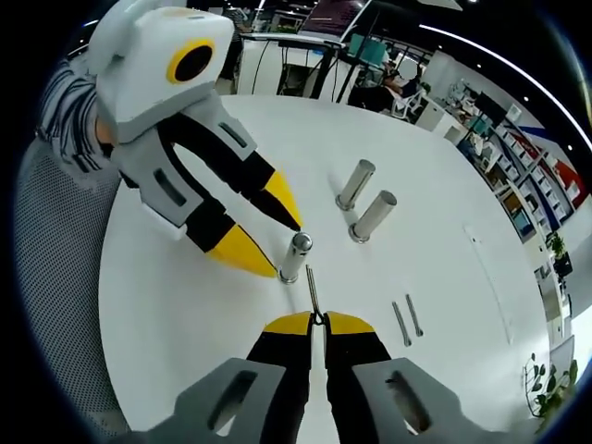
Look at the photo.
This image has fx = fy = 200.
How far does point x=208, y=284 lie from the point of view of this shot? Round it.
roughly 0.15 m

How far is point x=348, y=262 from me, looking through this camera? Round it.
roughly 0.20 m

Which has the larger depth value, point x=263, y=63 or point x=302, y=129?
point x=263, y=63

